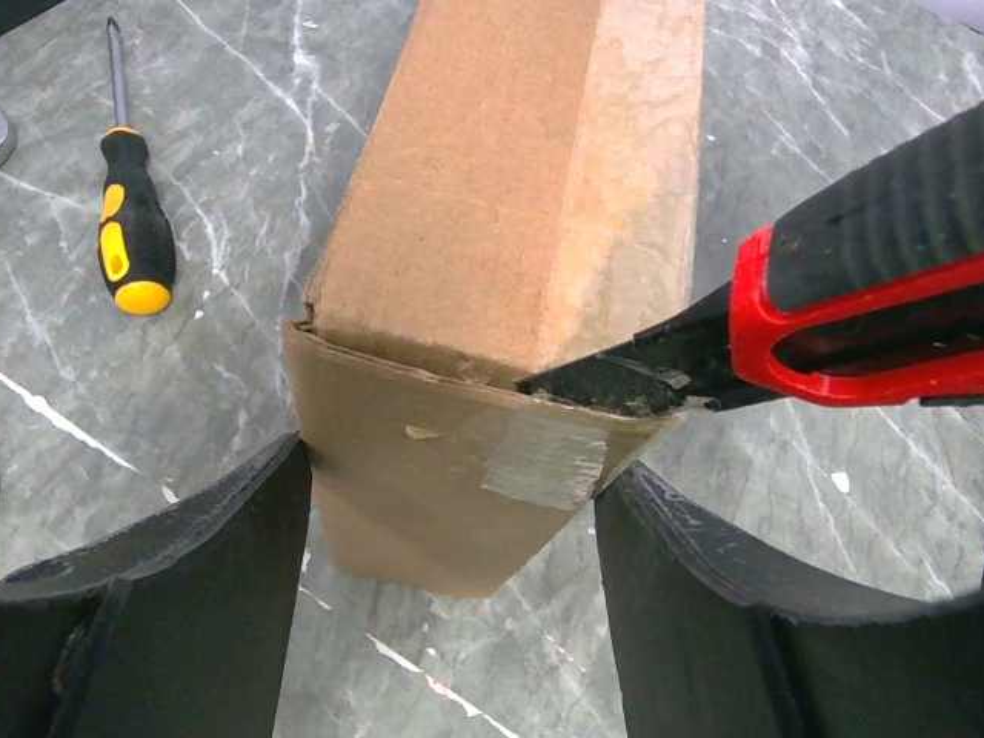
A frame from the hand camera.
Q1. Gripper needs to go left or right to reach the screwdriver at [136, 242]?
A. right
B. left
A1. B

